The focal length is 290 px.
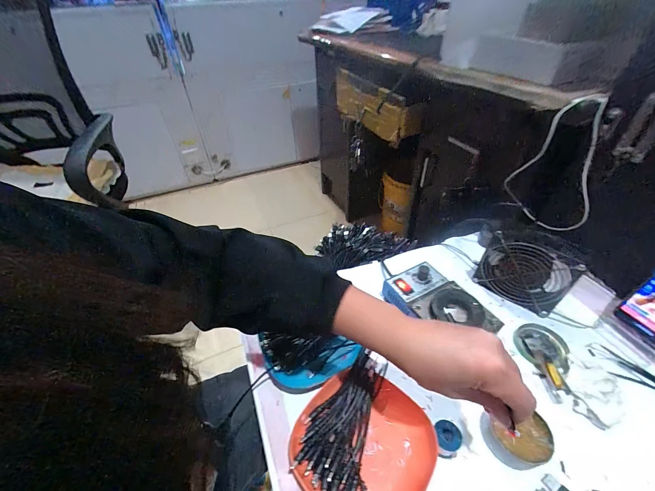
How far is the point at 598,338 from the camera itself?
0.419 m

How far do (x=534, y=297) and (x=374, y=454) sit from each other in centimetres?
33.4

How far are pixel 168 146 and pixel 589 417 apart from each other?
1.913 m

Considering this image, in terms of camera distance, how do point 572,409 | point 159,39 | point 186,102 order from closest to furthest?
point 572,409 < point 159,39 < point 186,102

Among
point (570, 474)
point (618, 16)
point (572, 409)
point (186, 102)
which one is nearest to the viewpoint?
point (570, 474)

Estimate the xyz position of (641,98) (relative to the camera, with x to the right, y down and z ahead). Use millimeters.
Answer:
(424, -199, 389)

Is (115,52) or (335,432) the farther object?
(115,52)

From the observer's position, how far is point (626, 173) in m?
0.429

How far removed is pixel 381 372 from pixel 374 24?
4.126 feet

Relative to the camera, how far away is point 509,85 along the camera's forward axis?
483 millimetres

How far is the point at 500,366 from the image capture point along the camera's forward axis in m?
0.225

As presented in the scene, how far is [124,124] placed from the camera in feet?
4.966

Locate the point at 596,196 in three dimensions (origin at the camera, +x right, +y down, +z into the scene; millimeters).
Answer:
(433, -79, 465)

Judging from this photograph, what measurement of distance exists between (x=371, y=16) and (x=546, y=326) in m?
1.167

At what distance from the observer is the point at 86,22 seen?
122.0cm

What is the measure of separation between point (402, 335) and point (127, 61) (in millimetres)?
1732

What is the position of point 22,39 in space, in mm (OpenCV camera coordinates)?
(-732, -494, 694)

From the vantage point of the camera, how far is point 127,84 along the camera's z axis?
1413mm

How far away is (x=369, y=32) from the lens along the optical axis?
1173 millimetres

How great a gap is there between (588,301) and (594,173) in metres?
0.208

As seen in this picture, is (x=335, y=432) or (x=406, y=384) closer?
(x=335, y=432)

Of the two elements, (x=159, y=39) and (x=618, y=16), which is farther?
(x=159, y=39)

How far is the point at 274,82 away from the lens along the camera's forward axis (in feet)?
5.203
